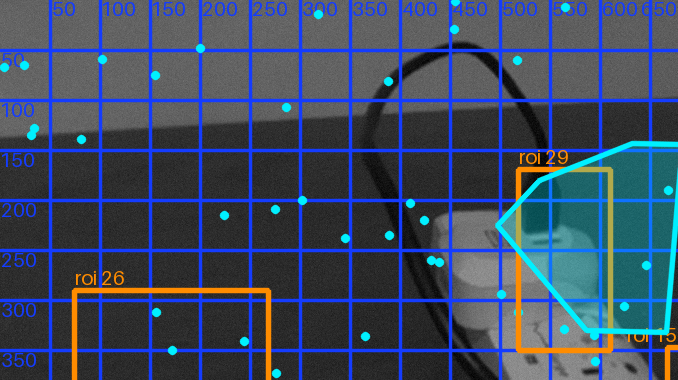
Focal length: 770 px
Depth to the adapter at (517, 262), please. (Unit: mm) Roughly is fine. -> 342 millimeters or so.
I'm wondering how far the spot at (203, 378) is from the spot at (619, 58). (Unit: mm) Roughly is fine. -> Just about 450 millimeters.
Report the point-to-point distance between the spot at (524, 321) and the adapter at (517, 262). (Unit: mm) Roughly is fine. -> 29 millimeters
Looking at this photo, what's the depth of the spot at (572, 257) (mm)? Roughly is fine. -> The spot at (572, 257) sits about 347 millimeters away.
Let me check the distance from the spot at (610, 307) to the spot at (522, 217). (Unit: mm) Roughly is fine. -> My estimate is 87 millimeters.
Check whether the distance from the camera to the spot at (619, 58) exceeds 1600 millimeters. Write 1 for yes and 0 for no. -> 0
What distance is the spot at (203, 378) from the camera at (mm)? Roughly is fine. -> I'd estimate 353 millimeters.
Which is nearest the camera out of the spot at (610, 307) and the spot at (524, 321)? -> Looks like the spot at (524, 321).
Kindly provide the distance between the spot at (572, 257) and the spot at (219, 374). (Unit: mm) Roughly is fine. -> I'd say 169 millimeters.
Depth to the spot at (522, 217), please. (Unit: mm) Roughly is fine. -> The depth is 358 millimeters.
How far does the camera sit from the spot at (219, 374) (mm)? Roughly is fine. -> Roughly 357 millimeters from the viewpoint.
